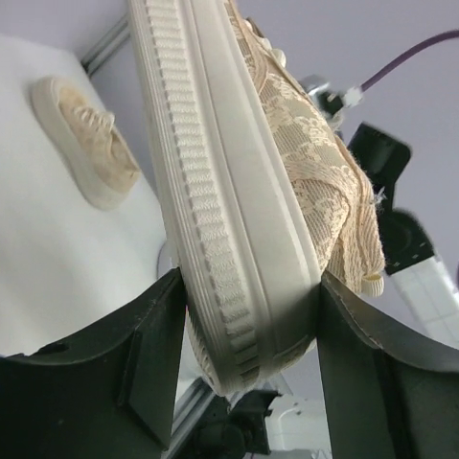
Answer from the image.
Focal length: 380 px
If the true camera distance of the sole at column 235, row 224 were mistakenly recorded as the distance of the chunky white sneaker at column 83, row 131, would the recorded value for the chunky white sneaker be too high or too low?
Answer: too low
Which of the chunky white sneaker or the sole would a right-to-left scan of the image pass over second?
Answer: the chunky white sneaker
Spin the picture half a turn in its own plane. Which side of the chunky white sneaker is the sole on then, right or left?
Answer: left
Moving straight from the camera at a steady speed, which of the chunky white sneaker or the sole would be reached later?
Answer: the chunky white sneaker
